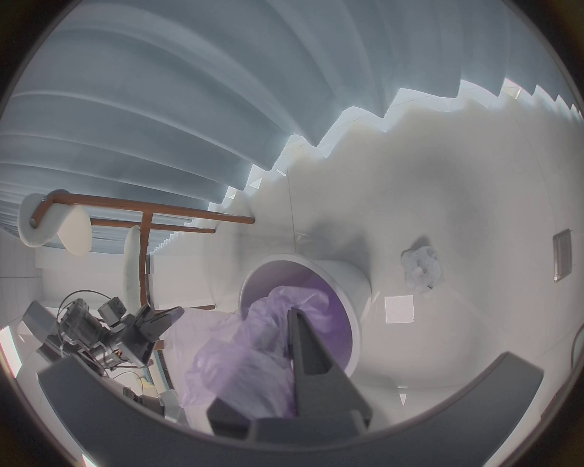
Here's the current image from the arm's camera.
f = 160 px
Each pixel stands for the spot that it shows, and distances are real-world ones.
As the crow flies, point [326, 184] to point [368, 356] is 499 millimetres.
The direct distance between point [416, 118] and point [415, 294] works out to 447 millimetres.
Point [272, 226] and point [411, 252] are 432 millimetres apart.
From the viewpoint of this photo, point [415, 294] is 289 millimetres away.
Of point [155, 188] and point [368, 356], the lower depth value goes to point [368, 356].
